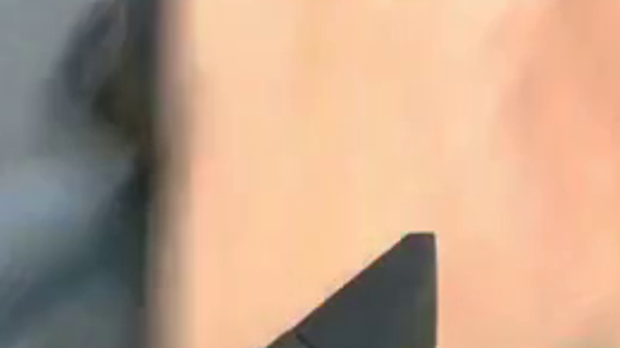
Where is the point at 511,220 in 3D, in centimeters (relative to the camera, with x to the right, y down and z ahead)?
(7.4, 1.7, 27.9)

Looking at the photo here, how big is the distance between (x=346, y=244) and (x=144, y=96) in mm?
114

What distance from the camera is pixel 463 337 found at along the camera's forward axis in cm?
26.9

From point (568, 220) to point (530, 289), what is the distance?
0.095 feet

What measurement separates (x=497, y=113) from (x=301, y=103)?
90 millimetres

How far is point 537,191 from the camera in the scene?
11.00 inches

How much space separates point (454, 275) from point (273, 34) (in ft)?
0.507

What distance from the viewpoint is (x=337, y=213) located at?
314mm

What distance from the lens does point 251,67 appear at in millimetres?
369

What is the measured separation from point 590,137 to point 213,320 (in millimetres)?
161

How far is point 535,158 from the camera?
0.937ft

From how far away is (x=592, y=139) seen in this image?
279mm

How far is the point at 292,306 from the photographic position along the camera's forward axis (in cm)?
30.4

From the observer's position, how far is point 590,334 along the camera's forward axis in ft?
0.816

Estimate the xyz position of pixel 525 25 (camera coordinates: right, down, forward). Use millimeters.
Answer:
(91, -63, 314)

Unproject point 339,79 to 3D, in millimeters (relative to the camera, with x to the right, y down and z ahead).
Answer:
(14, -41, 343)

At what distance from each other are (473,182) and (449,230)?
0.82 inches

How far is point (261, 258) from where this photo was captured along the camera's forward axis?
1.049 ft
